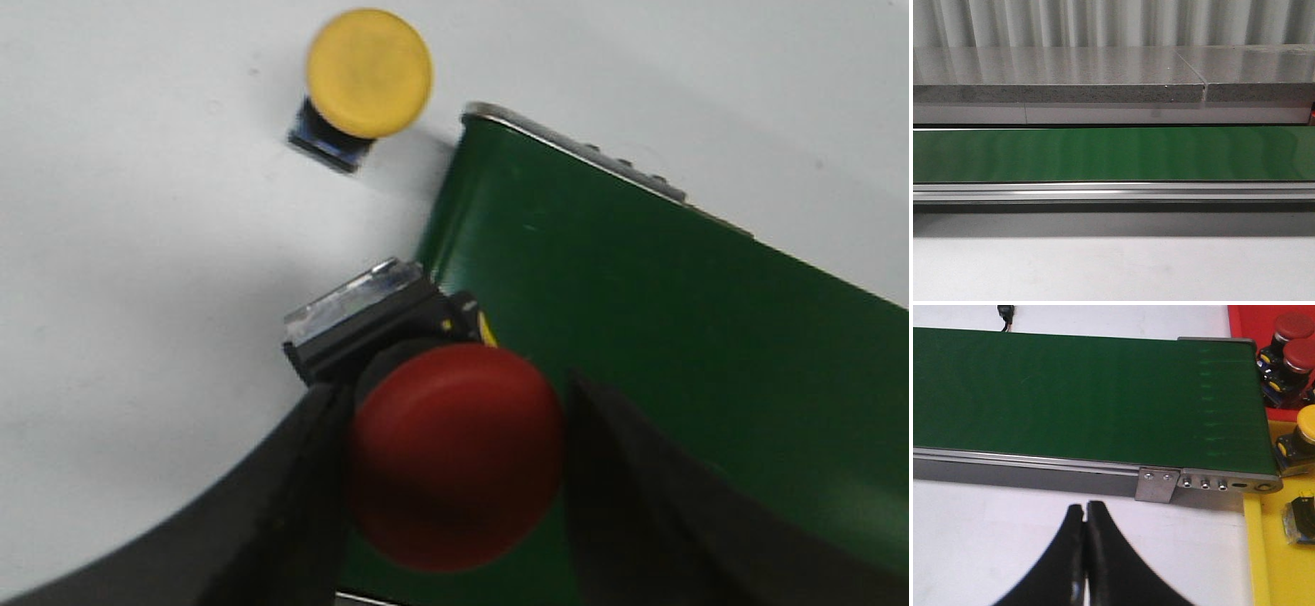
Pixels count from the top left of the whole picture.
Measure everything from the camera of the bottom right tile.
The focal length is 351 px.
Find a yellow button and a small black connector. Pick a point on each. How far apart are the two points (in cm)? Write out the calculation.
Yellow button: pixel (1308, 423), depth ≈ 29.7 cm
Small black connector: pixel (1005, 305), depth ≈ 48.9 cm
Offset across the image ≈ 34.1 cm
Depth offset = 48.9 - 29.7 = 19.2 cm
Straight-line distance = √(offset across the image² + depth offset²) = √(34.1² + 19.2²) = 39.1 cm
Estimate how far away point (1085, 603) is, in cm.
8.6
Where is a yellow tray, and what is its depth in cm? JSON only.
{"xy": [1280, 556], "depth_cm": 31.3}
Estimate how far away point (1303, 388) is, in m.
0.365
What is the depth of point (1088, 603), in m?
0.096
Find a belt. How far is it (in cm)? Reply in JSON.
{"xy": [1057, 393], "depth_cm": 33.6}
